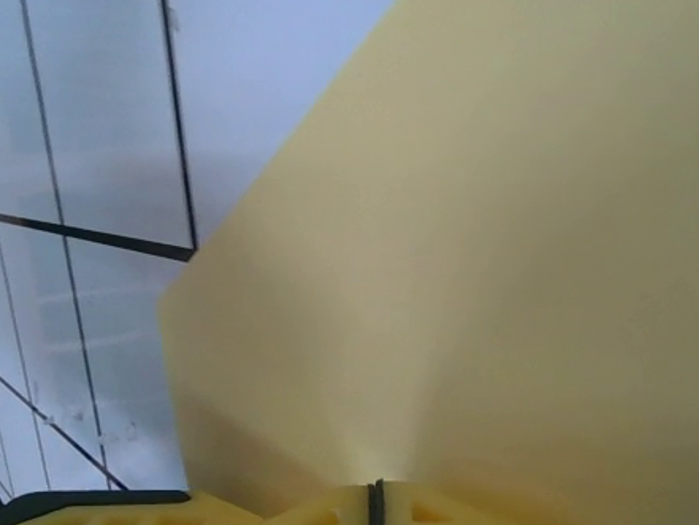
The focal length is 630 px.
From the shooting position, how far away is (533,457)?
9.3cm

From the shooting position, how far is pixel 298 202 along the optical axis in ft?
0.41

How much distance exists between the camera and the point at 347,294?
0.12 metres

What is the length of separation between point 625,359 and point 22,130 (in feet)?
0.79

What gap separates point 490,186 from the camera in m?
0.09

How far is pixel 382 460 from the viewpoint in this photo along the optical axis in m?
0.12

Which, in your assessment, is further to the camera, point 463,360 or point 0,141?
point 0,141

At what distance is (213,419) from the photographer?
172mm

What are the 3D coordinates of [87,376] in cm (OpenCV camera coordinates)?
(-10.3, 4.5, 24.7)

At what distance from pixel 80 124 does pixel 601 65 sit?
173 millimetres

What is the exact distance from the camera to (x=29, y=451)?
356 mm

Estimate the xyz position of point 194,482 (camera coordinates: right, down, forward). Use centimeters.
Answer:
(-4.8, 6.8, 19.1)

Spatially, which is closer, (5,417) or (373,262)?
(373,262)

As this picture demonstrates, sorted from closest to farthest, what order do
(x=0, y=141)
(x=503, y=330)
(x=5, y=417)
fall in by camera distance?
1. (x=503, y=330)
2. (x=0, y=141)
3. (x=5, y=417)

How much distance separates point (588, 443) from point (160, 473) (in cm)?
16.4

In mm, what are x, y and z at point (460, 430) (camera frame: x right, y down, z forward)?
(19, 28, 103)

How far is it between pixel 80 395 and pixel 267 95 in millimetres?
186

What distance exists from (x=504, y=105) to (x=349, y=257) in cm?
4.2

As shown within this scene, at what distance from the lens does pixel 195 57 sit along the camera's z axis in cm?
14.3

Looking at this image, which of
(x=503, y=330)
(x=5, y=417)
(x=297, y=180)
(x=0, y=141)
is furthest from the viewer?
(x=5, y=417)

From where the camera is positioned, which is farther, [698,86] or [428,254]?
[428,254]

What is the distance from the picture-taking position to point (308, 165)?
12.0 centimetres

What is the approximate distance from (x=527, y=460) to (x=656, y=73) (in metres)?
0.06
